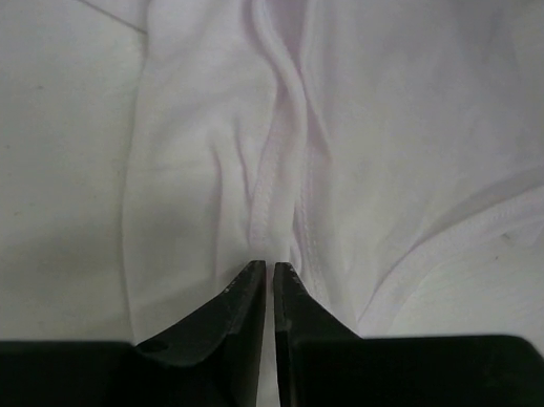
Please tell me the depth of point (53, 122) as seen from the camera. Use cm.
about 13.7 cm
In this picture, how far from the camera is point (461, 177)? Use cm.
about 18.1 cm
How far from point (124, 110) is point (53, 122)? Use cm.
about 2.3 cm
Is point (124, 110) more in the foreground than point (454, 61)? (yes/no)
yes
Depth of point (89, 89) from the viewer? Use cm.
about 13.9 cm
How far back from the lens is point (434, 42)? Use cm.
about 16.9 cm
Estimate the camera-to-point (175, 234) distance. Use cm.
about 15.1 cm
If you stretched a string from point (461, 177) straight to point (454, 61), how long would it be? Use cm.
about 5.0 cm
